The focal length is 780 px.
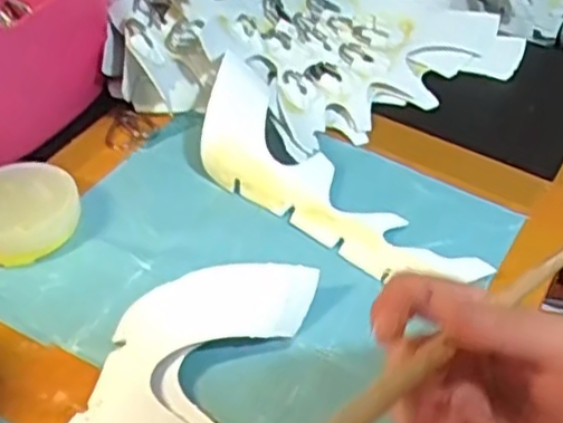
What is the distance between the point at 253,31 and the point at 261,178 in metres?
0.144

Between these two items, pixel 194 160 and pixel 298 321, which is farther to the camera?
pixel 194 160

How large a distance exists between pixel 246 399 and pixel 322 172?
0.170m

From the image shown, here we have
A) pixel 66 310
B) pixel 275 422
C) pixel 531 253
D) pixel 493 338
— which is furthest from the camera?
pixel 531 253

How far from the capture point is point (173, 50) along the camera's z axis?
1.808ft

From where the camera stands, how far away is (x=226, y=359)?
409mm

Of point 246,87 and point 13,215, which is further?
point 246,87

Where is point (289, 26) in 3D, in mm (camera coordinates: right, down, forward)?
(7, -148, 621)

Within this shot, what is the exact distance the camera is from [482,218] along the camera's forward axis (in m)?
0.508

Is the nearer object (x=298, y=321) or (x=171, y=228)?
(x=298, y=321)

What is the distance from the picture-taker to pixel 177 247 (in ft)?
1.549

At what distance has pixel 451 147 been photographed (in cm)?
54.3

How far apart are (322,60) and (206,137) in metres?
0.139

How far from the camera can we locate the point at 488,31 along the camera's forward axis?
632mm

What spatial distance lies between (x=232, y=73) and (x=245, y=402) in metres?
0.227

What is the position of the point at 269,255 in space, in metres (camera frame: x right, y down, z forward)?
(-0.007, 0.027, 0.479)

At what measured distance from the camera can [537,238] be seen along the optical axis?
0.499 meters

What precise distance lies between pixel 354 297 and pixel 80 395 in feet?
0.514

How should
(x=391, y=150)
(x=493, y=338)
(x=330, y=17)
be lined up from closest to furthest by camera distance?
(x=493, y=338), (x=391, y=150), (x=330, y=17)

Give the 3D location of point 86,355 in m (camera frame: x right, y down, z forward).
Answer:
(-0.102, 0.076, 0.419)

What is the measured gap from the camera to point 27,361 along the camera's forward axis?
415mm

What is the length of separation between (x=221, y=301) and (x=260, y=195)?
10.1cm

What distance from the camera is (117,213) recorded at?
0.490m
